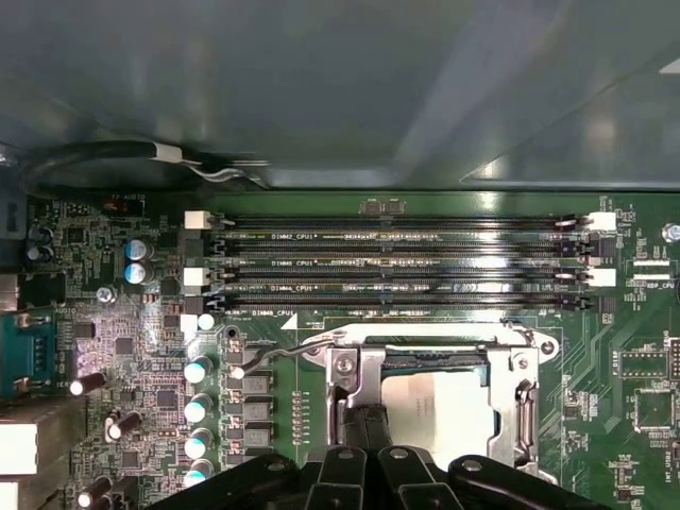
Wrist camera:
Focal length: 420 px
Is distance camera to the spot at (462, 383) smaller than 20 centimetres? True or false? True
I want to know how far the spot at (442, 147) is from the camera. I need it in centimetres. Approximately 12 centimetres
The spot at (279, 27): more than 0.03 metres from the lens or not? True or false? True
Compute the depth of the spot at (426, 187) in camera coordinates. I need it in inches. Approximately 7 inches
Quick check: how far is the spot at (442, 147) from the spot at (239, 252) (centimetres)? Approximately 9 centimetres
